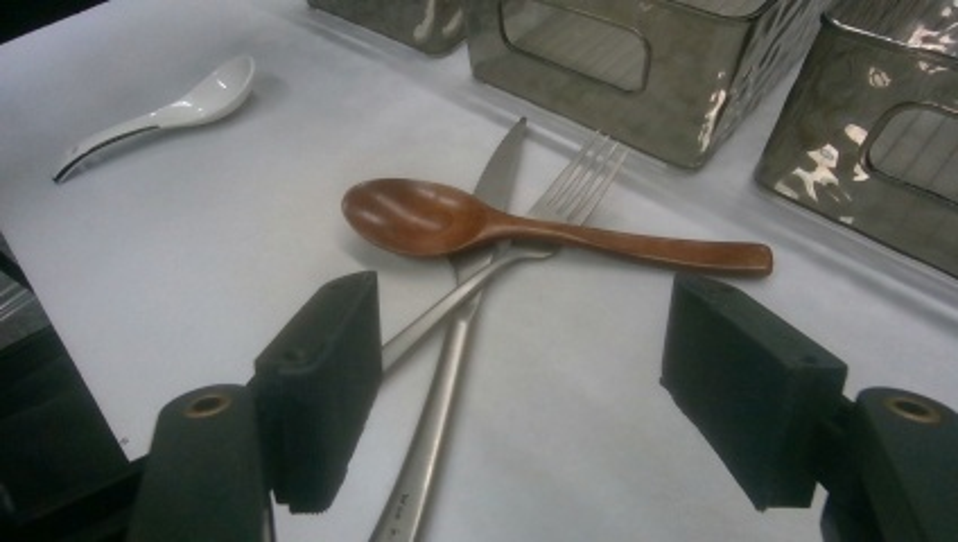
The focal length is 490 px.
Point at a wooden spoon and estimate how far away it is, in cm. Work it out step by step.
Location: (416, 217)
Edges: (341, 209), (770, 257)
Size in the image = √((770 - 341)² + (257 - 209)²) = 432 px
Real size ≈ 18.2 cm
Depth = focal length × real size / size in the image = 490 × 18.2 / 432 = 20.6 cm
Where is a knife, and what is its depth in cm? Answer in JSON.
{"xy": [403, 511], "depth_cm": 16.2}
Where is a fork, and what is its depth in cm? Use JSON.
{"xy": [572, 195], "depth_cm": 23.7}
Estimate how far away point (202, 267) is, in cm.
23.6
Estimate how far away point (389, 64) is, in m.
0.320
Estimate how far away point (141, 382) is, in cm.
20.3
